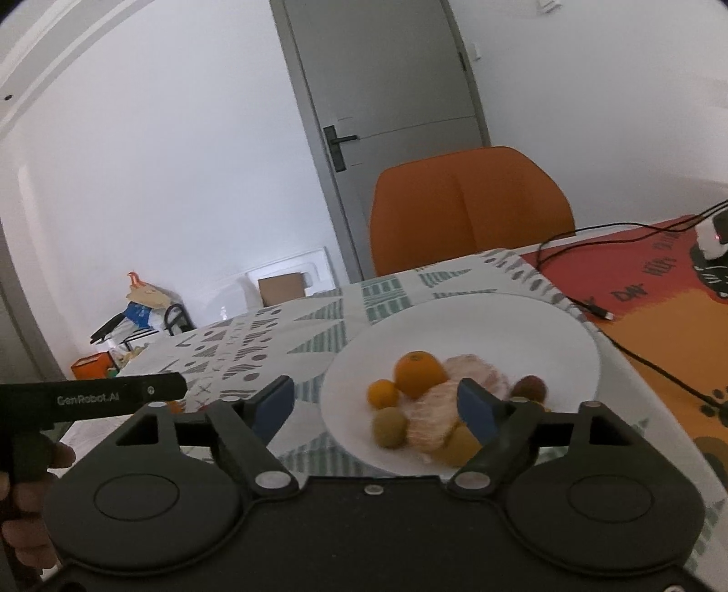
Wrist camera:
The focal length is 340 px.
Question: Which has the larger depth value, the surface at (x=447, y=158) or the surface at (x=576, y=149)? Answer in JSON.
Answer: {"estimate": "surface at (x=576, y=149)"}

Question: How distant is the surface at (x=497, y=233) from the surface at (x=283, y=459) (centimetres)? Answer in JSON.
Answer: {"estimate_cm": 67.9}

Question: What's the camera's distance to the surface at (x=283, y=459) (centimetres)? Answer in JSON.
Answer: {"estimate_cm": 23.1}

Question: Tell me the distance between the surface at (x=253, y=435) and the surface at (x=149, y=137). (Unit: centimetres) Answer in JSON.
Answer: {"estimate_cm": 203.8}

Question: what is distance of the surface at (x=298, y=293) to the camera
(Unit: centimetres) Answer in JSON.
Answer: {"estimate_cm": 174.3}

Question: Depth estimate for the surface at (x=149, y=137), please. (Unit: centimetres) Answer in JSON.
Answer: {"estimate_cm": 141.5}

